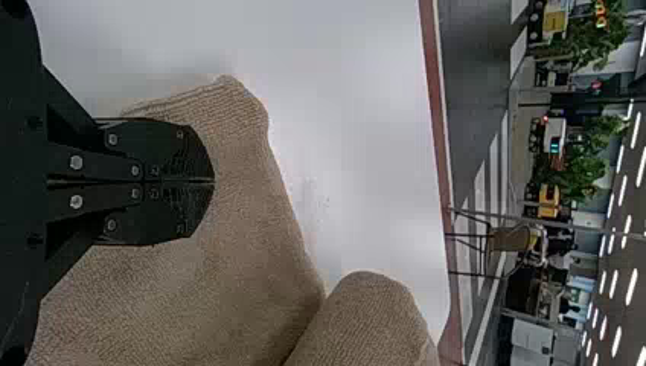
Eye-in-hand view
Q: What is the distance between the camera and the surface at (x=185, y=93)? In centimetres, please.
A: I'd estimate 18.6 cm.
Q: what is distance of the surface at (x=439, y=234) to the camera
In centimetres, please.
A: The depth is 60.9 cm.
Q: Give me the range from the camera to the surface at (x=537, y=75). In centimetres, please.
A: 753.8 cm, roughly.
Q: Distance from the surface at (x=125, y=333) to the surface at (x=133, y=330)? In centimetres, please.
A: That's roughly 0.4 cm.
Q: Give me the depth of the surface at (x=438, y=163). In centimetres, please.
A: Depth: 313.2 cm.
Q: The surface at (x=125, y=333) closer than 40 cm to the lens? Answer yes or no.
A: yes
